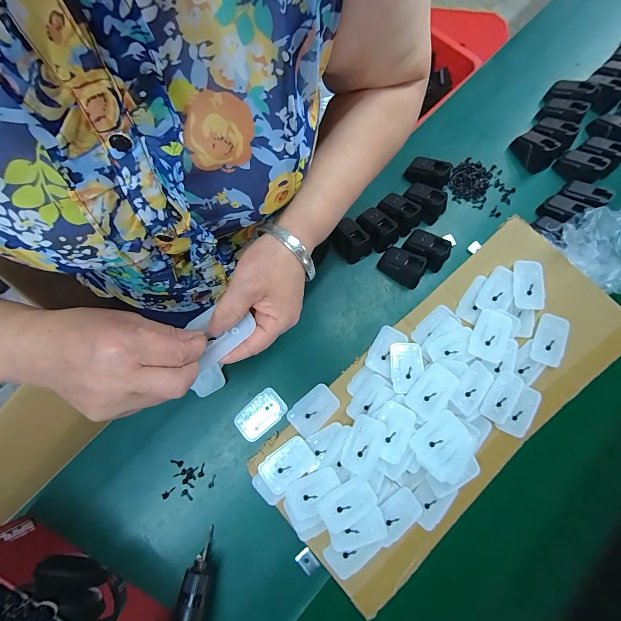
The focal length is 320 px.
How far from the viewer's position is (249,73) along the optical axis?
0.572 feet

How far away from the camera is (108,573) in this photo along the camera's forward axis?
40.3 centimetres

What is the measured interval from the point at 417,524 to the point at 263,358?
0.976ft

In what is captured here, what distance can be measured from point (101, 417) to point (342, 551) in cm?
34.2

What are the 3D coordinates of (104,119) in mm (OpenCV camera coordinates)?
(-109, -101, 170)

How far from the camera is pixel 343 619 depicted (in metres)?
0.398

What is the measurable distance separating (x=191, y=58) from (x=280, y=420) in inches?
15.73

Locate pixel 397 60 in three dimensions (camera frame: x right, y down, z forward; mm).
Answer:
(67, -192, 246)

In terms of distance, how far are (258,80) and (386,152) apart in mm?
147

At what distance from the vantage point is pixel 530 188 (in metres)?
0.536

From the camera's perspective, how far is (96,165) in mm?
182

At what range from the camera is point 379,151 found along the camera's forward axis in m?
0.283

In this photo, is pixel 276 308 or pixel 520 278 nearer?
pixel 276 308

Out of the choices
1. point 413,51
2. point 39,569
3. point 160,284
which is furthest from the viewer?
point 39,569

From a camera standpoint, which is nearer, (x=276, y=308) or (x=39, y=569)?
(x=276, y=308)

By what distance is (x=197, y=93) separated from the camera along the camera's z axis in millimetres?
175

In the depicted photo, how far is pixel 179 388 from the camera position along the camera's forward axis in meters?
0.216

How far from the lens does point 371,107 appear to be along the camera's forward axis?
0.268 m

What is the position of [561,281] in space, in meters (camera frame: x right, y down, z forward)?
(0.352, -0.041, 0.450)

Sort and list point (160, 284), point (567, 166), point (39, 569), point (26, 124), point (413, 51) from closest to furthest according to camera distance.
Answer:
point (26, 124) → point (413, 51) → point (160, 284) → point (39, 569) → point (567, 166)

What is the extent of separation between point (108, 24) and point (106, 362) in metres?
0.170

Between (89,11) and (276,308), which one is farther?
(276,308)

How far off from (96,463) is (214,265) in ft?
1.128
